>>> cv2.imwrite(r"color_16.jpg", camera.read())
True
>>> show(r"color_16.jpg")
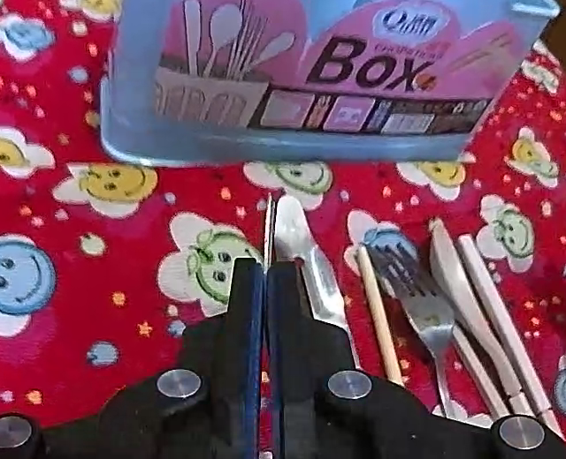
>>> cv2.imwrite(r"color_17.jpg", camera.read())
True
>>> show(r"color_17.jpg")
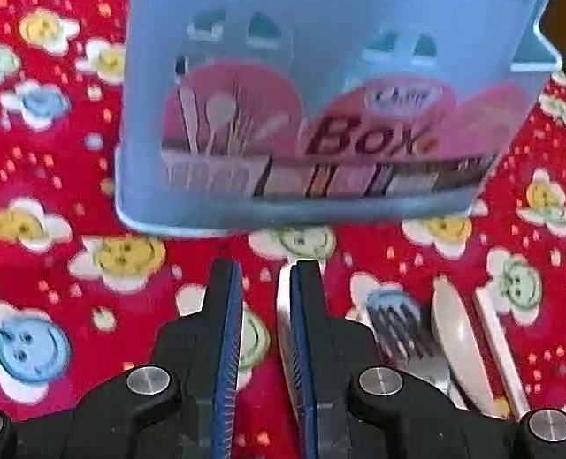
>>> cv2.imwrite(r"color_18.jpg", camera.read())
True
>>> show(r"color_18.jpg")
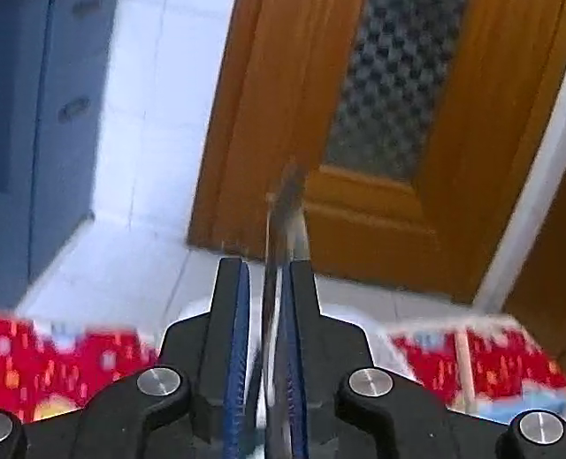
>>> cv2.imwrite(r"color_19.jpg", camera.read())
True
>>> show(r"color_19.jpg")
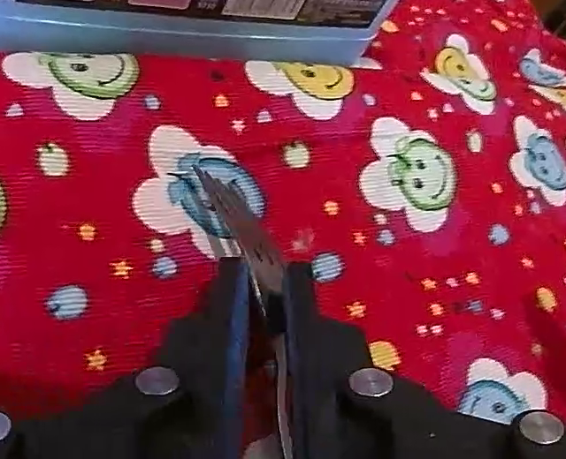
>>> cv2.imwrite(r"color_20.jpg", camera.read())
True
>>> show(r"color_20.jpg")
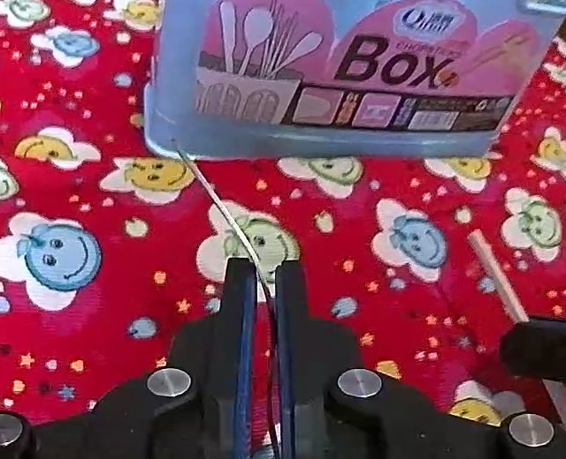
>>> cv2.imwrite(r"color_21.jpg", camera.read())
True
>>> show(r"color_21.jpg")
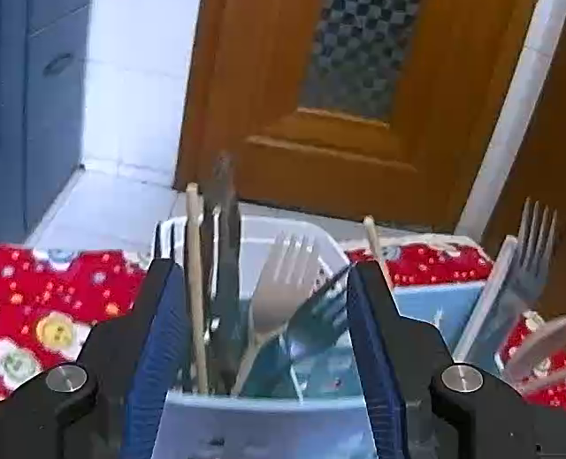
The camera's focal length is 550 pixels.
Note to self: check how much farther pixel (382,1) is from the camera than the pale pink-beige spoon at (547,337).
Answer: 104.3 centimeters.
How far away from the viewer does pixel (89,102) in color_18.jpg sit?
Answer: 124.2 centimeters.
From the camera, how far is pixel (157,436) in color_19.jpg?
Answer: 7.6 centimeters.
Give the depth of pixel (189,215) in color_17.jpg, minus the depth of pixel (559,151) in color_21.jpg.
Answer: -92.8 centimeters.
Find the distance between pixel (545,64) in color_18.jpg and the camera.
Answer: 124.7 centimeters.
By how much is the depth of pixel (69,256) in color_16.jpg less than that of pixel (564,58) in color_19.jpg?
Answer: 13.4 centimeters.
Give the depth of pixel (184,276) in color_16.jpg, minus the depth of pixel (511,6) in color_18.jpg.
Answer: -100.0 centimeters.
